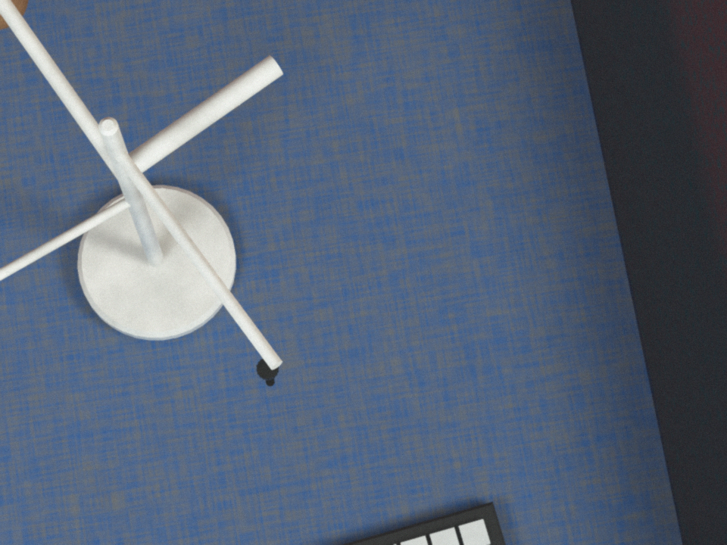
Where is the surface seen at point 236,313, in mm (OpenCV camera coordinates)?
(-67, 22, 1170)

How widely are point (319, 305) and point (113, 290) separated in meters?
0.133

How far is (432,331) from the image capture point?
1442 mm

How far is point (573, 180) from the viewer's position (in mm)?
1467

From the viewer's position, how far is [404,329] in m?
1.442

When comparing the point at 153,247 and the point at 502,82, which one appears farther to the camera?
the point at 502,82

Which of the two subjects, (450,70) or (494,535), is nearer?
(494,535)

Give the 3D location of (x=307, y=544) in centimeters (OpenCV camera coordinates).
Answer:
(-3.6, 17.3, 140.8)

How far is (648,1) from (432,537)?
0.491 m

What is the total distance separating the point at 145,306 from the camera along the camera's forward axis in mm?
1431

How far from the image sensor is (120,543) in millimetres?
1408

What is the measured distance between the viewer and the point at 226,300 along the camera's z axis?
1173 mm

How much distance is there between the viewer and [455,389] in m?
1.433

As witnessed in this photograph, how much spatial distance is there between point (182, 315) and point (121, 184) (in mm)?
192

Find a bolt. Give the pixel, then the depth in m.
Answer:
[266, 372], 1.172 m

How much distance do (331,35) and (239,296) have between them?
190 mm

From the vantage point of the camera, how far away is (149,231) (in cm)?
135.7
